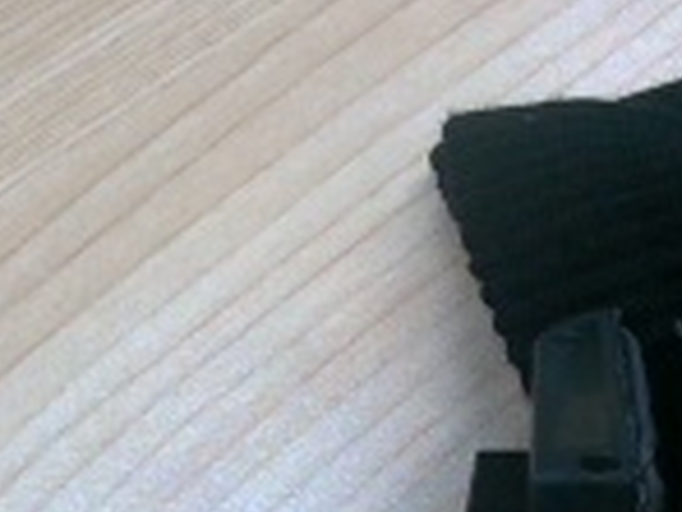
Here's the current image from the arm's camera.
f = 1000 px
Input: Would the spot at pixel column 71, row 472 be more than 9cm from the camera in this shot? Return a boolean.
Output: True
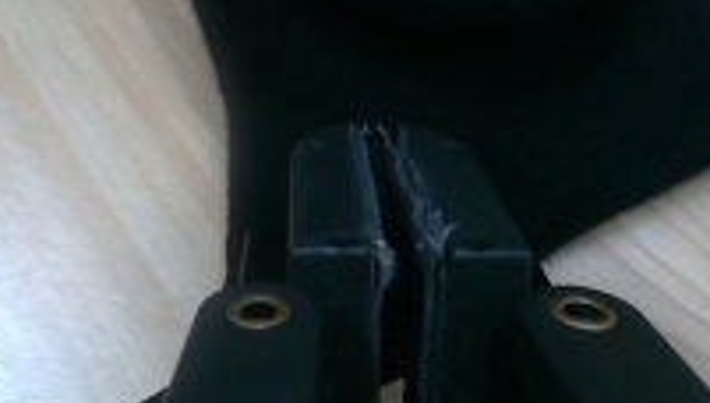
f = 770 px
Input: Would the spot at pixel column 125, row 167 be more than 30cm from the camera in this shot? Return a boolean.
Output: False
